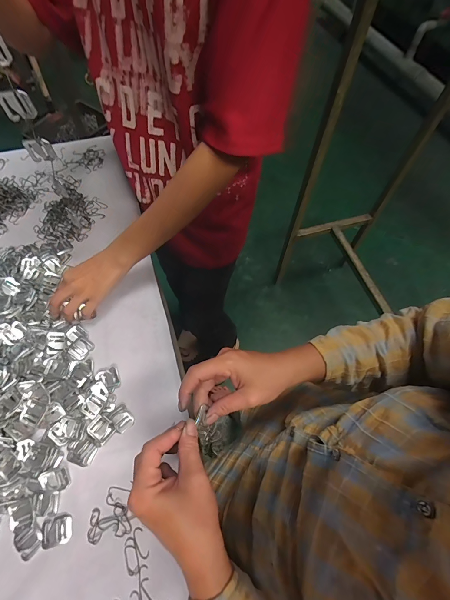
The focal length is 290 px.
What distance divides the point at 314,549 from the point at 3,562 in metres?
0.368

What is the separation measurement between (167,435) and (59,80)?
4.541ft

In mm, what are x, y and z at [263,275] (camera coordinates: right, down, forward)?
(195, -117, 1548)

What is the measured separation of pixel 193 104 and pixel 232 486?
0.578 meters

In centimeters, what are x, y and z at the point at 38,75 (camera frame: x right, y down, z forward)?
(-106.6, -126.3, 176.6)

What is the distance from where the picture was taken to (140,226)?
45.4 centimetres

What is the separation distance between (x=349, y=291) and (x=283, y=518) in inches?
50.56

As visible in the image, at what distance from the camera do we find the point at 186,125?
460mm

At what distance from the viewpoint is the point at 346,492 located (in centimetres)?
22.9

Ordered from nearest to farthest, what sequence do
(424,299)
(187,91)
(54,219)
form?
(187,91)
(54,219)
(424,299)

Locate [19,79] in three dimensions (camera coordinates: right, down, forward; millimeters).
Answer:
(-1369, -1448, 2049)

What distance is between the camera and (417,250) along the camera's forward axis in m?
1.577

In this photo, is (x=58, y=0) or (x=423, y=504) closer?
(x=423, y=504)

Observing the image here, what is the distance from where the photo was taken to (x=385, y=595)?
178mm

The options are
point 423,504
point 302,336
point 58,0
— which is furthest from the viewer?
point 302,336

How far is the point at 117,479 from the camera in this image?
0.371m

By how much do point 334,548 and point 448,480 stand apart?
99 millimetres

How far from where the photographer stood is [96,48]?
467 millimetres

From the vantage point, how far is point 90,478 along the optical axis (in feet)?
1.212

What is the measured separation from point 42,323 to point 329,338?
0.444 metres

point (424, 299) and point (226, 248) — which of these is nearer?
point (226, 248)

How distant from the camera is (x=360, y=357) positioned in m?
0.339

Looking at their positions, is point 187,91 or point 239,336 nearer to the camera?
point 187,91
